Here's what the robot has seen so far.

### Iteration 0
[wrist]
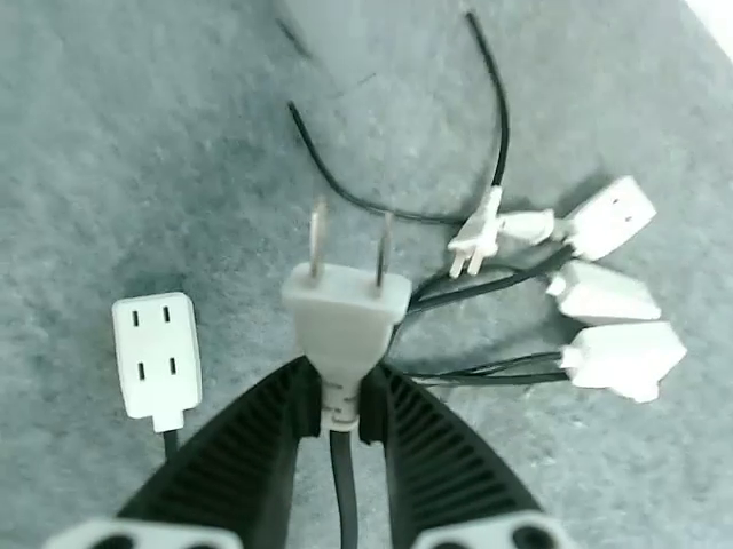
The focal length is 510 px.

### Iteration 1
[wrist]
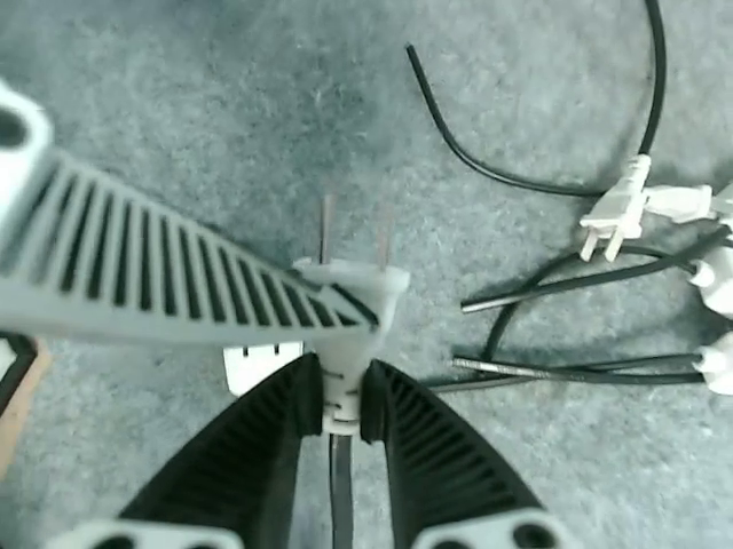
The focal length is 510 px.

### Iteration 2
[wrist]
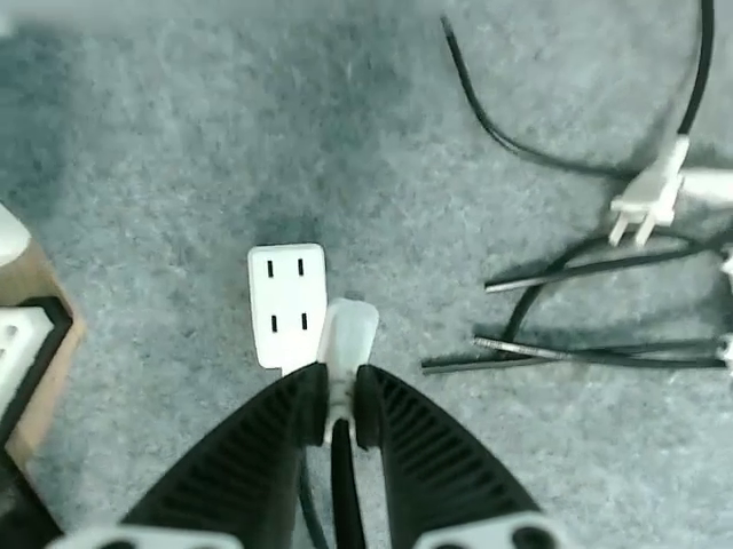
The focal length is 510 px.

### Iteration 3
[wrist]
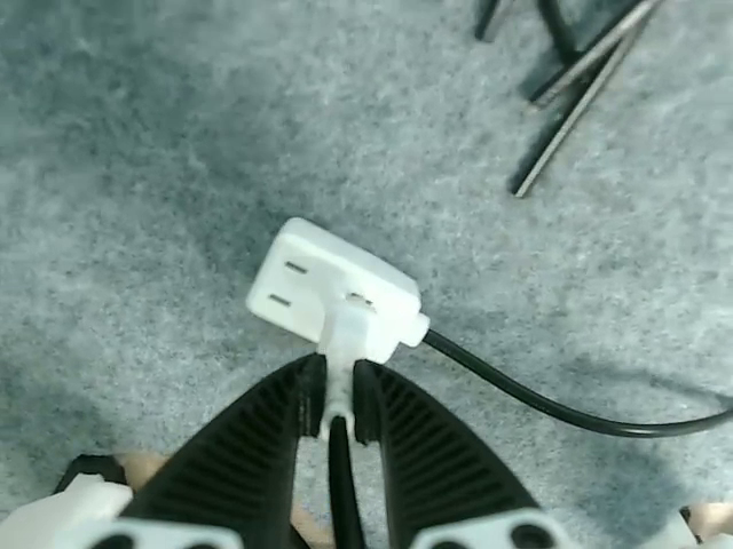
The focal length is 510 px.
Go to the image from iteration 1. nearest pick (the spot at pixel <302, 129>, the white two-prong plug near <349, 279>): the white two-prong plug near <349, 279>
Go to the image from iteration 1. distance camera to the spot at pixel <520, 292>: 231 mm
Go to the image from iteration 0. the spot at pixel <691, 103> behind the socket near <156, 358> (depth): 144 mm
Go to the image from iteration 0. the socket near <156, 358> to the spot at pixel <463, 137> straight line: 197 mm
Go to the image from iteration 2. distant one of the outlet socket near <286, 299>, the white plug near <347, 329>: the outlet socket
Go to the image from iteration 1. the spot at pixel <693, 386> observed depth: 243 mm
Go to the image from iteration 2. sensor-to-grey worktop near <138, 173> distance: 214 mm
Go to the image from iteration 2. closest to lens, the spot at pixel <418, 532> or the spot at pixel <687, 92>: the spot at pixel <418, 532>
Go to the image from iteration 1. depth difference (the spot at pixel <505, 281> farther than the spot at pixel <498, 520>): 156 mm
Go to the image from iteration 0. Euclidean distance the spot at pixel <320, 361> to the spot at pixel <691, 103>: 354 mm
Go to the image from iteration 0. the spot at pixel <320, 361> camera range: 119 mm
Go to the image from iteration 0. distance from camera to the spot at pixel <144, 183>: 241 mm
